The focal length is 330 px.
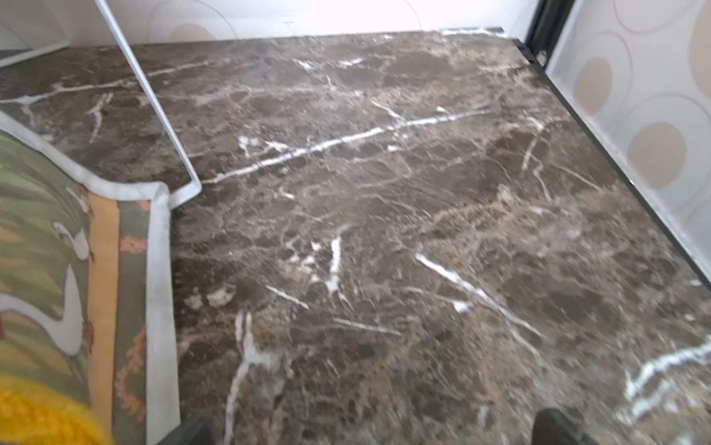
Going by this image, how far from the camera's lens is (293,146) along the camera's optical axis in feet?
0.925

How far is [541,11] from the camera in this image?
403mm

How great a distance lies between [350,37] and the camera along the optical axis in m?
0.398

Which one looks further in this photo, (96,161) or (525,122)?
(525,122)

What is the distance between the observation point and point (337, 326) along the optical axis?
0.613 ft

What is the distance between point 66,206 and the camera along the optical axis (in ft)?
0.604

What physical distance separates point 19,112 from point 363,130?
306 mm

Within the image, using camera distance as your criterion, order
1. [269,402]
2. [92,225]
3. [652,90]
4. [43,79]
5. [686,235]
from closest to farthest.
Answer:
1. [269,402]
2. [92,225]
3. [686,235]
4. [652,90]
5. [43,79]

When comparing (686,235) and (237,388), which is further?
(686,235)

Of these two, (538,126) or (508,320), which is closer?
(508,320)

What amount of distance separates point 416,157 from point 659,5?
25.9cm

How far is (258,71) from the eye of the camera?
1.158 feet

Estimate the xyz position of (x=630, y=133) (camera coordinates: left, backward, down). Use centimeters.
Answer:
(-28.0, -32.3, -8.4)

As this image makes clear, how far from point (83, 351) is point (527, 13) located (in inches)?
20.46

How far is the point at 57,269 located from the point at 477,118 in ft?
1.008

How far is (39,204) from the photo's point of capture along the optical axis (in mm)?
164

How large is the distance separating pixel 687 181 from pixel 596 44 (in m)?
0.176

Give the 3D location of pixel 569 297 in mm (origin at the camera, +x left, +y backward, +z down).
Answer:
(-132, -193, 43)

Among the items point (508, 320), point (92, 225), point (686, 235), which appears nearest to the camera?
point (508, 320)

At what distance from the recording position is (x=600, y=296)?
0.193 m

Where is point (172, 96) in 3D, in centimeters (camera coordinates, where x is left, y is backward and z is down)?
(17.2, -32.8, -11.0)

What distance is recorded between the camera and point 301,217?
0.236m

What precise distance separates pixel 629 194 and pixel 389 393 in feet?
0.762
